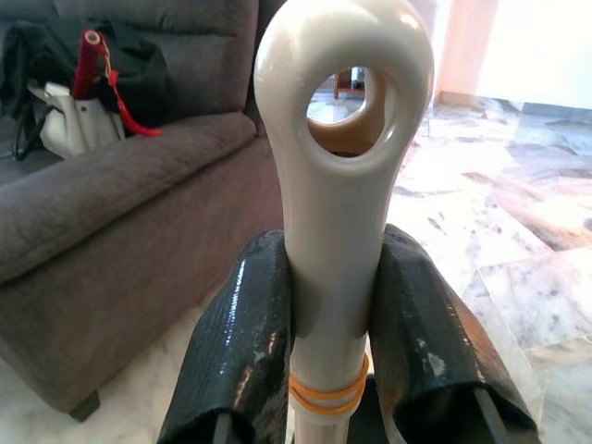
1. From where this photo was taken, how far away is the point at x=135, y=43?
87 cm
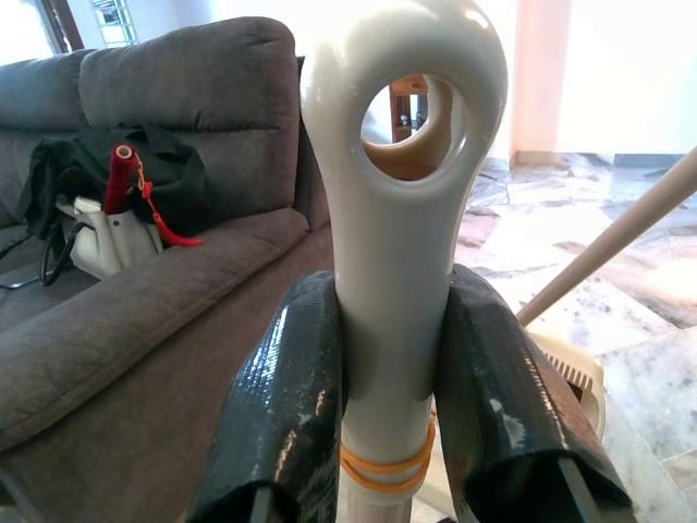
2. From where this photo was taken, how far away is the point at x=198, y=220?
89 cm
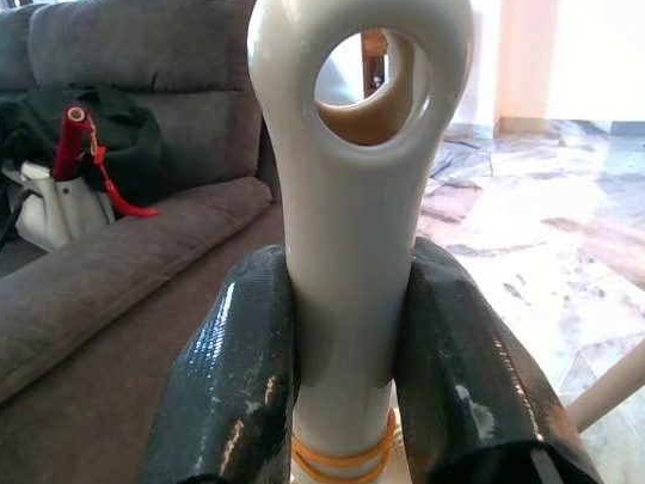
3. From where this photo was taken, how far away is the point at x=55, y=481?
67 cm
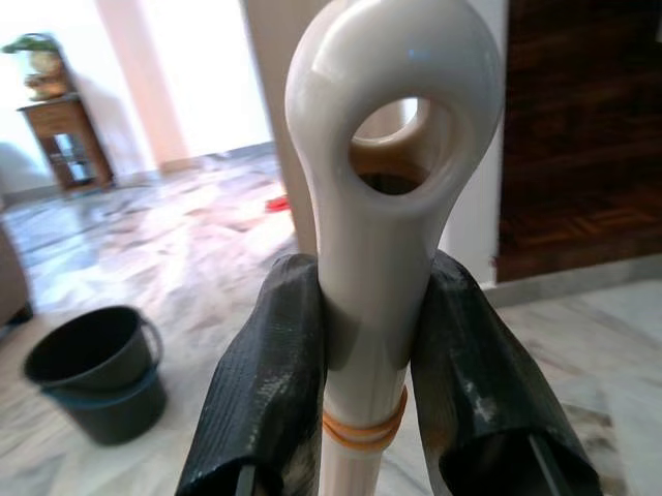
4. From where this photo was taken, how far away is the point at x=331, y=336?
8 cm
